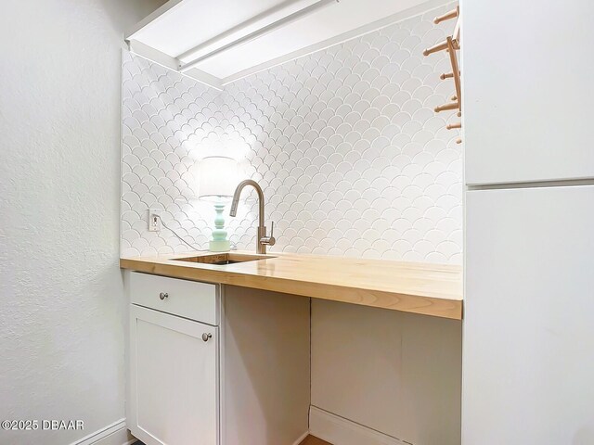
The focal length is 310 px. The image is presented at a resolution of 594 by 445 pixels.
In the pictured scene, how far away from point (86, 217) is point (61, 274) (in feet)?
0.85

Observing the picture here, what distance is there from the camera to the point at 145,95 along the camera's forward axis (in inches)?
61.4

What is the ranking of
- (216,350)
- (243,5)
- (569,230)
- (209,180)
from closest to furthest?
(569,230)
(216,350)
(243,5)
(209,180)

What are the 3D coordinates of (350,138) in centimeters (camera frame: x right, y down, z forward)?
(25, -40, 145)

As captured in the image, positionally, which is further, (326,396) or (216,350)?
(326,396)

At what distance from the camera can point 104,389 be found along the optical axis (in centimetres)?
140

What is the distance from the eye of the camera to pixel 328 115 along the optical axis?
1.53 metres

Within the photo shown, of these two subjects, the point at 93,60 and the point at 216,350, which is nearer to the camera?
the point at 216,350

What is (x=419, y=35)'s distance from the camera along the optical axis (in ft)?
4.15

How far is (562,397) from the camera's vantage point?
52 centimetres

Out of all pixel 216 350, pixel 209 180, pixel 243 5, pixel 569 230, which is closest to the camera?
pixel 569 230

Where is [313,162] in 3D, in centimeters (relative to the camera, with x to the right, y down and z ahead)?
(8, -31, 158)

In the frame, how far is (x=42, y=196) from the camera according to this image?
1.23 metres

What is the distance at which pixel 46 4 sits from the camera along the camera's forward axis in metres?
1.25

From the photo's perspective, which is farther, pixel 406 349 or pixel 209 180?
pixel 209 180

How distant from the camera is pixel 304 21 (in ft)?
4.53

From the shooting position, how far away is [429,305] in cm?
65

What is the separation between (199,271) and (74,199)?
70 cm

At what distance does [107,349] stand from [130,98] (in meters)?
1.20

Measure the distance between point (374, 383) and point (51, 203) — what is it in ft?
5.10

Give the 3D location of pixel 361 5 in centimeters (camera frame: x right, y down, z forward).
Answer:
(27, -90, 126)

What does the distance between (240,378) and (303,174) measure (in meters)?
0.99

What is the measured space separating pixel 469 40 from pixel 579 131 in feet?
0.85
